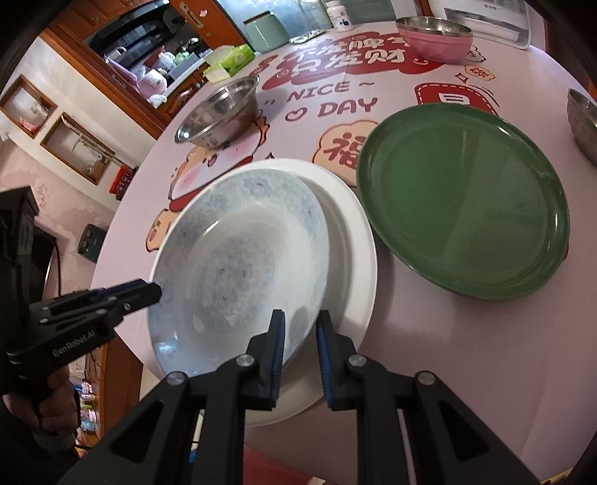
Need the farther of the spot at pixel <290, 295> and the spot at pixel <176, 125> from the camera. The spot at pixel <176, 125>.
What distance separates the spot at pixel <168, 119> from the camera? 42.2 inches.
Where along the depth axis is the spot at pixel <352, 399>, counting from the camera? 2.5 inches.
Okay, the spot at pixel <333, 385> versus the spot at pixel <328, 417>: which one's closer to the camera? The spot at pixel <333, 385>.
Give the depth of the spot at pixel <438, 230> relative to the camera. 5.0 inches.
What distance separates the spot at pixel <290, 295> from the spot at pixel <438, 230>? 4.2 inches.
